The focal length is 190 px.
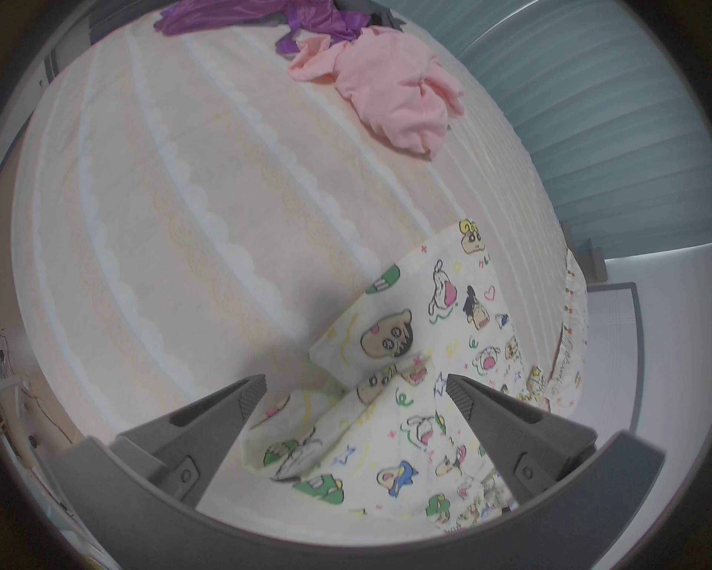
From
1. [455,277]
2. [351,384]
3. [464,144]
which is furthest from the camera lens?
[464,144]

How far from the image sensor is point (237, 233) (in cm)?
11.5

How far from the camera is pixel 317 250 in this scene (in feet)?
0.453

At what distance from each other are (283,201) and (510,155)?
0.681 meters

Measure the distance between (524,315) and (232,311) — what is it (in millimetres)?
451

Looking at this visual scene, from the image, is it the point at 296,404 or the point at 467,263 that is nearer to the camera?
the point at 296,404

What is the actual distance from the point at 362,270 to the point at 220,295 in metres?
0.103

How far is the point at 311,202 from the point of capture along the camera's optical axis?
13.9 centimetres

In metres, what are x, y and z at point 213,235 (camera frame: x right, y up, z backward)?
(-0.094, 0.032, -0.107)

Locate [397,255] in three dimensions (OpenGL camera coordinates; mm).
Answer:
(38, 26, -167)

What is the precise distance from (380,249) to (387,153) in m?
0.112

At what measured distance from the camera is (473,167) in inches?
10.37

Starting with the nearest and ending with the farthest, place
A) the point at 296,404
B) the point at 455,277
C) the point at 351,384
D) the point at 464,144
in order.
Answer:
the point at 296,404 < the point at 351,384 < the point at 455,277 < the point at 464,144

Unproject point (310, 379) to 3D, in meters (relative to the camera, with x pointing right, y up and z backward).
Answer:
(-0.031, -0.067, -0.126)

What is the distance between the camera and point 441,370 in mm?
179

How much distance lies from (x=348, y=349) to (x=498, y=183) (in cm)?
42.2

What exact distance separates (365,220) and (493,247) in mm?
227

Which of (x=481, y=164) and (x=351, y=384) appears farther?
(x=481, y=164)

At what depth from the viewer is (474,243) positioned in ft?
0.666

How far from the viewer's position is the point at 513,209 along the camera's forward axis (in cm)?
32.5

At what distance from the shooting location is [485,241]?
24.3 centimetres

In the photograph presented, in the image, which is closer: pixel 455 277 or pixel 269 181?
pixel 269 181

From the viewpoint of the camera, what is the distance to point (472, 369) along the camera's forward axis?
0.667ft
